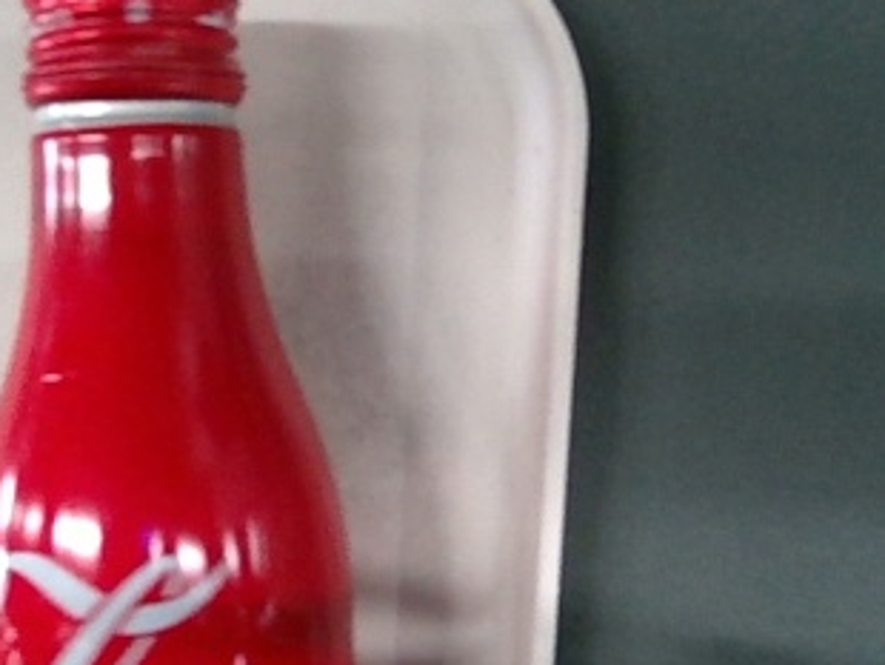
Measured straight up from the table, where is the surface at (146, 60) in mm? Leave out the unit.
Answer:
47
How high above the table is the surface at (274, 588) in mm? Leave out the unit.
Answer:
52
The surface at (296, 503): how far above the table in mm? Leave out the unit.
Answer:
46
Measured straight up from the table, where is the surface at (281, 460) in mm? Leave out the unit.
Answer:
45
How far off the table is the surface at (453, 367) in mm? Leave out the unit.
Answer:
0
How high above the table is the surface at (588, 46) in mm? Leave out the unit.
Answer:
0
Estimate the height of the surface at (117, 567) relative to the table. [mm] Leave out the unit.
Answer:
57
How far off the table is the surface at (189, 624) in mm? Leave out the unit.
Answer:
57
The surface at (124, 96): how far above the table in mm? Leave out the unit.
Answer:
47
